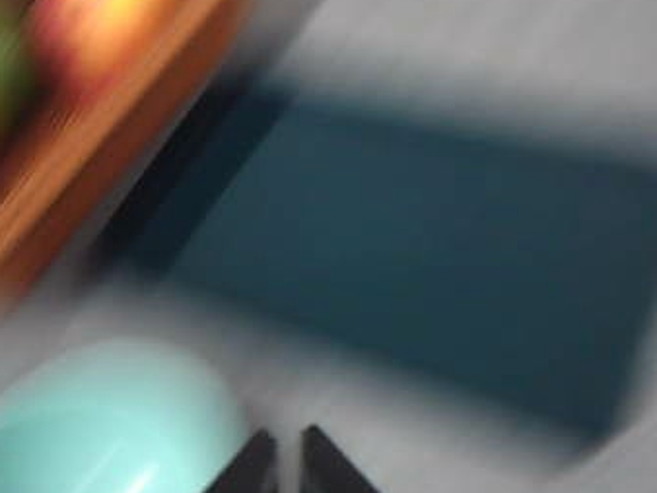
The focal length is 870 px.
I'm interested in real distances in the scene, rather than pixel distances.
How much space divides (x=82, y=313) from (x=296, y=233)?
114 millimetres

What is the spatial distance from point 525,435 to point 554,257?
90 millimetres

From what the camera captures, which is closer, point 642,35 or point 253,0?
point 642,35

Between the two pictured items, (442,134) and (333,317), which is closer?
(333,317)

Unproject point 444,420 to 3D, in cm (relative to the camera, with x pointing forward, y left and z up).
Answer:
(36.4, -4.7, -7.2)

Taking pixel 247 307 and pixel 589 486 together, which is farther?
pixel 247 307

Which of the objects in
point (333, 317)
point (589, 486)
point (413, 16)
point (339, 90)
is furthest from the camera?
point (413, 16)

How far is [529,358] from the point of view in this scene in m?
0.374

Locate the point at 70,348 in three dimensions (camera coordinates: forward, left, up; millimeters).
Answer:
(419, 125, -50)

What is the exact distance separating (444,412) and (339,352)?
0.178ft

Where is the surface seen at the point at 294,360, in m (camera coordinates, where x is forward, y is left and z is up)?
(0.393, 0.015, -0.051)

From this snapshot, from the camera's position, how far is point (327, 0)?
0.561 metres

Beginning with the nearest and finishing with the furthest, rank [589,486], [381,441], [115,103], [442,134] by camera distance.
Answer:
[589,486] < [381,441] < [115,103] < [442,134]

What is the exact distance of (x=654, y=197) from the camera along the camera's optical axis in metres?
0.414

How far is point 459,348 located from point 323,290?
0.071 metres

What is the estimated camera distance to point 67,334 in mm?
425

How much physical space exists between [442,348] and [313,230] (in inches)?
3.72

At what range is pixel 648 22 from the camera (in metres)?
0.499

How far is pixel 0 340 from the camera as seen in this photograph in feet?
1.408

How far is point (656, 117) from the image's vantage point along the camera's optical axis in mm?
453

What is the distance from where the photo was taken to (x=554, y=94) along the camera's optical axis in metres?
0.474

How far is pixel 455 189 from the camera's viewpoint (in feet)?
1.444

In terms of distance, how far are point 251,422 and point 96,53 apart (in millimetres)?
215
